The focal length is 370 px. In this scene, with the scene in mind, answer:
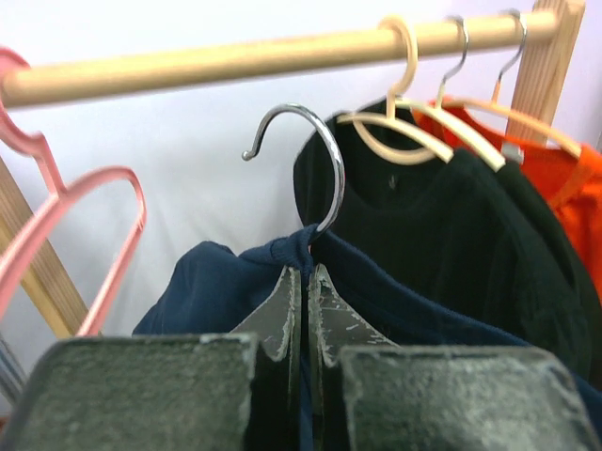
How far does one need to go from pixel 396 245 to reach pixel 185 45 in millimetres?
423

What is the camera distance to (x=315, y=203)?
51.1 centimetres

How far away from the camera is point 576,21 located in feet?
1.059

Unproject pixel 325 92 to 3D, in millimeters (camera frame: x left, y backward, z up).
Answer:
(-33, -597, 218)

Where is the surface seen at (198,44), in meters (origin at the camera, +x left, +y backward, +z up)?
(0.159, -0.536, 0.267)

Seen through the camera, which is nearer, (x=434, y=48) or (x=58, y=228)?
(x=434, y=48)

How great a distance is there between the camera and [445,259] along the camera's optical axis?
0.307m

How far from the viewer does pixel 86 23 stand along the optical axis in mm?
498

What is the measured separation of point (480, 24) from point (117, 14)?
466 millimetres

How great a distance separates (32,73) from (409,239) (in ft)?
1.099

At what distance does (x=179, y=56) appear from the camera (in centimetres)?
27.8

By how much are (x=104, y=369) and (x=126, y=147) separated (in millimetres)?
623

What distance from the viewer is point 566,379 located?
0.032 m

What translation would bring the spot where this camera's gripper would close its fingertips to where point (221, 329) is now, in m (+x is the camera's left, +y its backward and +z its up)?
(0.039, -0.016, -0.027)

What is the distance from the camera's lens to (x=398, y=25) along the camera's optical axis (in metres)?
0.303

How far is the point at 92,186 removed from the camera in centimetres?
37.9

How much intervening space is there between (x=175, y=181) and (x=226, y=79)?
36.1 cm

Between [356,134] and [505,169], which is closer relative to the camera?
[505,169]

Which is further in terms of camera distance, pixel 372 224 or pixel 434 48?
pixel 372 224

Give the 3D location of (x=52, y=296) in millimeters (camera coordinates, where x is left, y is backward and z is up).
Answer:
(247, -353, -68)

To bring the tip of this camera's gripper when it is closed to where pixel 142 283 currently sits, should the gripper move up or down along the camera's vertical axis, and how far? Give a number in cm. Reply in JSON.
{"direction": "down", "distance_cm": 8.9}

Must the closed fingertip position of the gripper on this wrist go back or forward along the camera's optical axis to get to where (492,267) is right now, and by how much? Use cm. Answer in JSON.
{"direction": "forward", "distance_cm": 10.7}

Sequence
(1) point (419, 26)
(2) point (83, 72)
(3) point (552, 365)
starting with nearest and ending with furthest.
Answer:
(3) point (552, 365) → (2) point (83, 72) → (1) point (419, 26)

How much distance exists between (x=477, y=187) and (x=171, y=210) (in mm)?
518

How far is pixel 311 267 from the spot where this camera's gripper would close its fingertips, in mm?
15

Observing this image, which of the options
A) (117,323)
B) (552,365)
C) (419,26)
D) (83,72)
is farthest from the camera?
(117,323)

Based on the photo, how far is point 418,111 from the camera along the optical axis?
38.4cm
